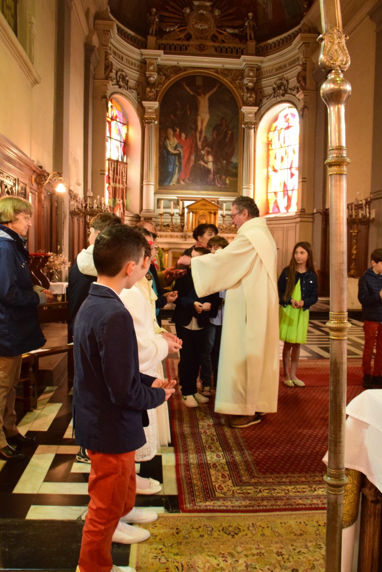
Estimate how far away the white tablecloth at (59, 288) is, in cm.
744.1
